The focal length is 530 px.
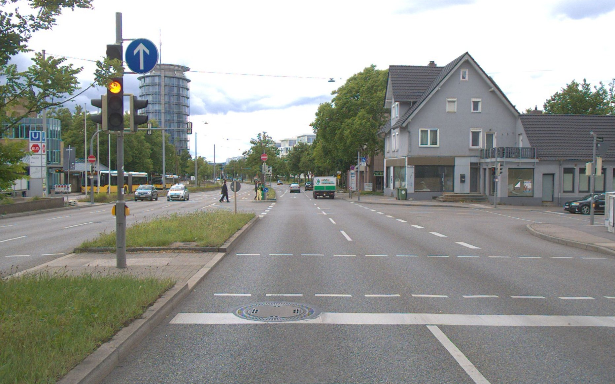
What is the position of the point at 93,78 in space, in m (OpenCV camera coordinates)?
(-1.98, -1.01, 4.94)

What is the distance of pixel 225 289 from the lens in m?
7.69

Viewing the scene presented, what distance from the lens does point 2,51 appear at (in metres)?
4.74

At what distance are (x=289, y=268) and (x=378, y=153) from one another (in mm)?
53659

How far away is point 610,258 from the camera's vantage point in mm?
11711

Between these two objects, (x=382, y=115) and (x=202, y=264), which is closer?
(x=202, y=264)

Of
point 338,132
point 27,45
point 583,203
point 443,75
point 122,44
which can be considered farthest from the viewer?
point 338,132

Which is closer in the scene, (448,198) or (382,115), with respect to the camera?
(448,198)

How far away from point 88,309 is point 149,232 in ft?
25.3

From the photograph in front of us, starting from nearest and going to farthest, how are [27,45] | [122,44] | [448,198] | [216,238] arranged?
[27,45] → [122,44] → [216,238] → [448,198]

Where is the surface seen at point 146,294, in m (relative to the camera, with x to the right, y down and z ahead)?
(-1.80, 1.10, 6.00)

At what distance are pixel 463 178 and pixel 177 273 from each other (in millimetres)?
39869

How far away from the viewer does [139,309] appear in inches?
217

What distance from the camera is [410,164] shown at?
1788 inches

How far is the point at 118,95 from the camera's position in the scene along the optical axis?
9.01m

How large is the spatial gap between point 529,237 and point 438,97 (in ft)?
99.8

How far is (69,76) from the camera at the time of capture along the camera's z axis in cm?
520

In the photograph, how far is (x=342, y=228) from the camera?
18.3 m

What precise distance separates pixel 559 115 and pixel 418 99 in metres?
11.9

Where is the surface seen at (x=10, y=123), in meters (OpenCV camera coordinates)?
(-2.77, -0.61, 5.00)

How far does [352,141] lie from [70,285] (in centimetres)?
5569

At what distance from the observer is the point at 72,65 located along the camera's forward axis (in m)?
5.43

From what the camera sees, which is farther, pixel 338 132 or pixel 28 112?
pixel 338 132
